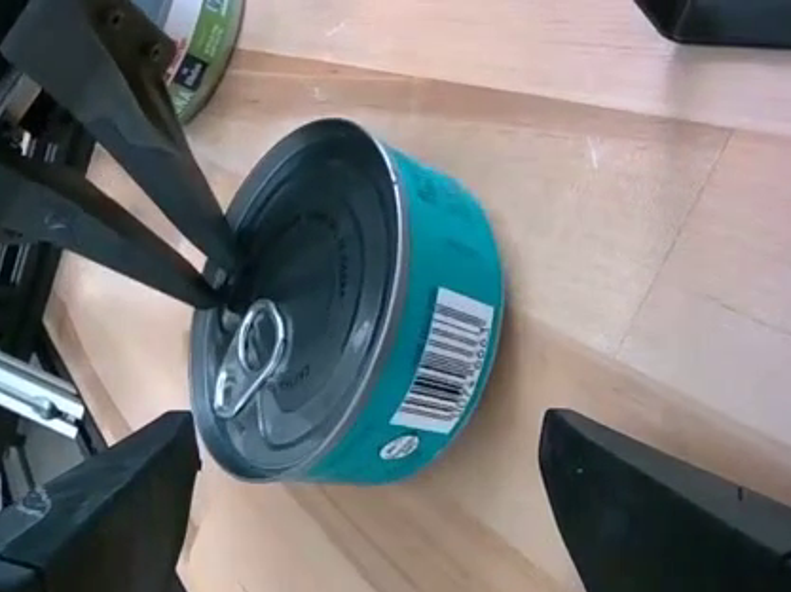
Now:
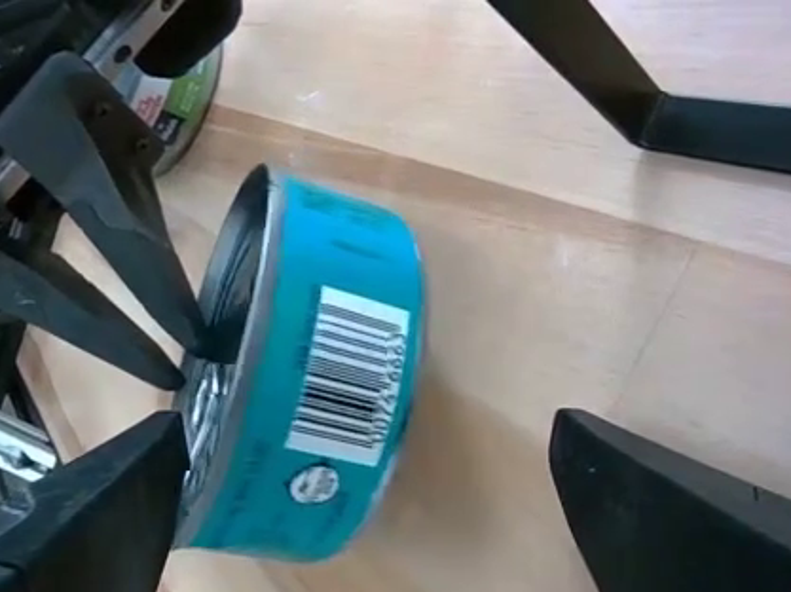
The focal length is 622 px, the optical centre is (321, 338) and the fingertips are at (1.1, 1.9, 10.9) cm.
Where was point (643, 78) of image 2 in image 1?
out of view
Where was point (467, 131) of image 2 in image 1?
[495, 47]
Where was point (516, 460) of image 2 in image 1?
[548, 363]
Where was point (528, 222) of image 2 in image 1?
[557, 129]
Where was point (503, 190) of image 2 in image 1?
[532, 100]
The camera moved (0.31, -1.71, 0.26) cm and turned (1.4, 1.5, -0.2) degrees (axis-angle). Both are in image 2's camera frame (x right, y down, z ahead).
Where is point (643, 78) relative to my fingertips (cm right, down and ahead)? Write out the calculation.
Match in image 1: out of view, so can't triangulate
Depth by eye: about 11.0 cm
Right of the camera = (x - centre x) * depth / focal length = (643 - 321) * 11.0 / 622 = 5.7 cm
Down from the camera = (y - centre y) * depth / focal length = (78 - 338) * 11.0 / 622 = -4.6 cm
From the fingertips = (right, down, depth) - fingertips = (5.7, -4.6, 11.0) - (1.1, 1.9, 10.9) = (4.6, -6.5, 0.1) cm
Between the fingers? no
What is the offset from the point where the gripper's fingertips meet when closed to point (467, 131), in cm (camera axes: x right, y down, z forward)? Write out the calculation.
Match in image 1: (495, 47)
Lens distortion: small
Without the rotation = (495, 47) rotated by (-1.4, -1.5, 0.2) degrees = (477, 68)
Disparity in y = 68 - 131 = -63 px
Pixels from centre = 68 - 338 = -270 px
Depth = (focal length * move down - pixels from centre * move ahead) / disparity = (622 * (-1.71) - (-270) * 0.26) / (-63) = (-1063.62 - (-70.2)) / (-63) = -993.42 / (-63) = 15.8 cm
Right of the camera = (x - centre x) * depth / focal length = (467 - 321) * 15.8 / 622 = 3.7 cm
Down from the camera = (y - centre y) * depth / focal length = (131 - 338) * 15.8 / 622 = -5.3 cm
From the fingertips = (right, down, depth) - fingertips = (3.7, -5.3, 15.8) - (1.1, 1.9, 10.9) = (2.6, -7.2, 4.9) cm
Between the fingers? no
